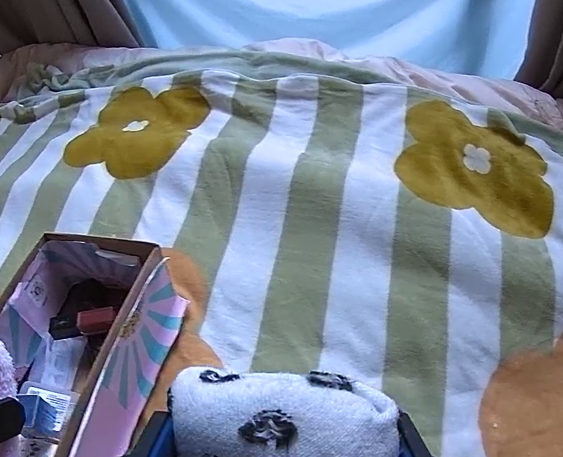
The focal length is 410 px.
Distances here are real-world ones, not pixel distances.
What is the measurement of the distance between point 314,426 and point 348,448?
0.034 ft

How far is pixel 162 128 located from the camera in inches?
21.62

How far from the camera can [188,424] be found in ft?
0.33

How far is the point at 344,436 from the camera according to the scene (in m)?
0.09

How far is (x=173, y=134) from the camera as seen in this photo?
0.54m

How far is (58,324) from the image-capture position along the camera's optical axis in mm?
370

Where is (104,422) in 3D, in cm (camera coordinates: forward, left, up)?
(29.4, 15.1, -15.9)

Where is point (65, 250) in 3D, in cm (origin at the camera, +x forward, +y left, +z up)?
(38.7, 22.5, -1.5)

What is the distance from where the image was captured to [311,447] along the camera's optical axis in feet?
0.30

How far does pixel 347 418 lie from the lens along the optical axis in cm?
9.4

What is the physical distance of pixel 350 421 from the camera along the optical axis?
0.09 metres

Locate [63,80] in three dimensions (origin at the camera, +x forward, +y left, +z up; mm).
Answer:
(666, 402, 301)

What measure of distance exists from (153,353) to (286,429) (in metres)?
0.31

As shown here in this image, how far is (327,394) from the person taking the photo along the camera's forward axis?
0.326 feet
